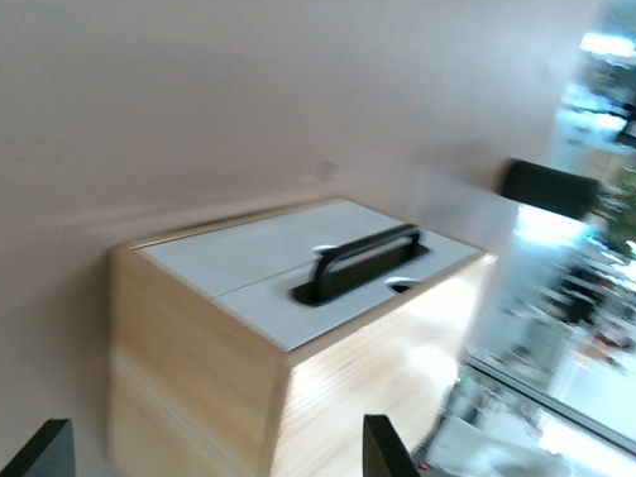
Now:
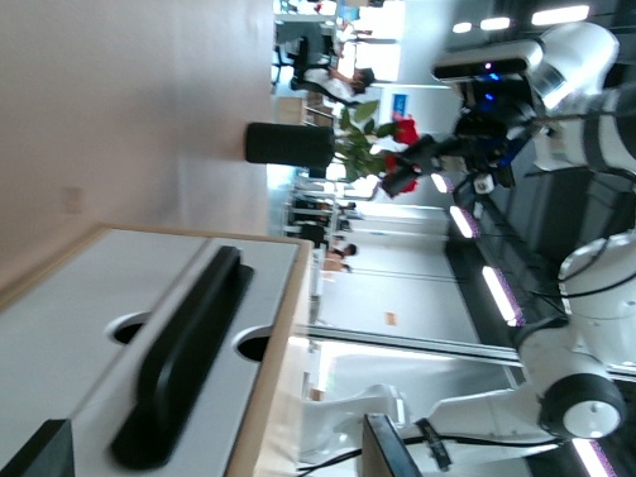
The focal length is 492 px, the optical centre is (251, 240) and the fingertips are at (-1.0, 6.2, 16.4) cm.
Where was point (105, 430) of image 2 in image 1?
[293, 284]
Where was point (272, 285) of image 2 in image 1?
[437, 263]
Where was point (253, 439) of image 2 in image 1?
[368, 318]
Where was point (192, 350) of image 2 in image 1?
[357, 270]
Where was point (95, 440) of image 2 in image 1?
[286, 286]
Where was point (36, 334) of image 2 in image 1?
[274, 235]
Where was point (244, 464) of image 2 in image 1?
[355, 324]
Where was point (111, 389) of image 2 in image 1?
[303, 271]
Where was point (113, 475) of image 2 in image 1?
[288, 300]
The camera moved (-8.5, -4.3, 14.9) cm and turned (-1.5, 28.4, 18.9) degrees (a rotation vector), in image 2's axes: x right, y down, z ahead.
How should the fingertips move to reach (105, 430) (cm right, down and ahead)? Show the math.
Match in image 1: (293, 284)
Lens distortion: small
With the camera's turn undone = (293, 284) rotated by (1.5, -28.4, -18.9) degrees = (53, 299)
Disparity in y = 299 - 430 = -131 px
Pixels from centre = 299 - 240 = 59 px
Depth = (focal length * move down - pixels from centre * move ahead) / disparity = (492 * (-4.3) - 59 * 14.9) / (-131) = (-2115.6 - 879.1) / (-131) = -2994.7 / (-131) = 22.9 cm
Right of the camera = (x - centre x) * depth / focal length = (105 - 251) * 22.9 / 492 = -6.8 cm
Down from the camera = (y - centre y) * depth / focal length = (430 - 240) * 22.9 / 492 = 8.8 cm
Offset = (right, down, depth) - fingertips = (-6.8, 8.8, 22.9) - (-1.0, 6.2, 16.4) = (-5.8, 2.6, 6.5) cm
Between the fingers? no
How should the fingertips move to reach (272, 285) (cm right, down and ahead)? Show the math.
Match in image 1: (437, 263)
Lens distortion: small
With the camera's turn undone = (437, 263) rotated by (1.5, -28.4, -18.9) degrees = (184, 230)
Disparity in x = 184 - 272 = -88 px
Pixels from centre = 184 - 251 = -67 px
Depth = (focal length * move right - pixels from centre * move ahead) / disparity = (492 * (-8.5) - (-67) * 14.9) / (-88) = (-4182 - (-998.3)) / (-88) = -3183.7 / (-88) = 36.2 cm
Right of the camera = (x - centre x) * depth / focal length = (272 - 251) * 36.2 / 492 = 1.5 cm
Down from the camera = (y - centre y) * depth / focal length = (285 - 240) * 36.2 / 492 = 3.3 cm
Offset = (right, down, depth) - fingertips = (1.5, 3.3, 36.2) - (-1.0, 6.2, 16.4) = (2.5, -2.9, 19.8) cm
Between the fingers? no
